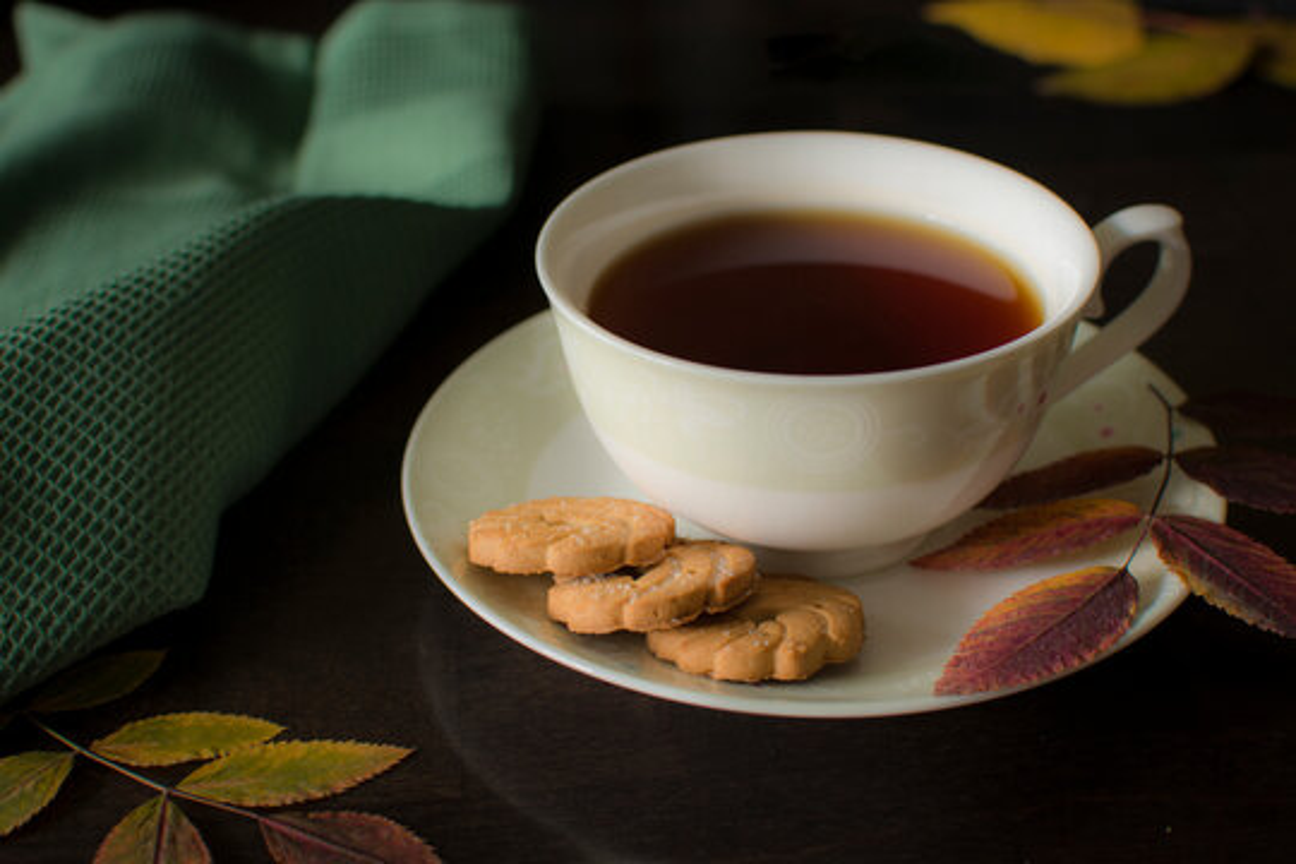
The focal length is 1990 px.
How far does the stack of cookies at (670, 589) lie from the point of view of this shot? Tell me briefly.
Roughly 0.332 meters from the viewpoint.

what is distance of the teacup rim at (814, 380) to the camera
Tell me briefly.
Looks like 0.328 meters.

Estimate, in the real 3D scene, the distance from the shortbread cookie at (769, 634) to the stack of cookies at (670, 589). Tell me briefly.
I'd say 0.018 meters.

From the white saucer at (906, 608), how far is the white teacup at (841, 426)? Tell me briefly.
Around 0.041 meters, point to point.

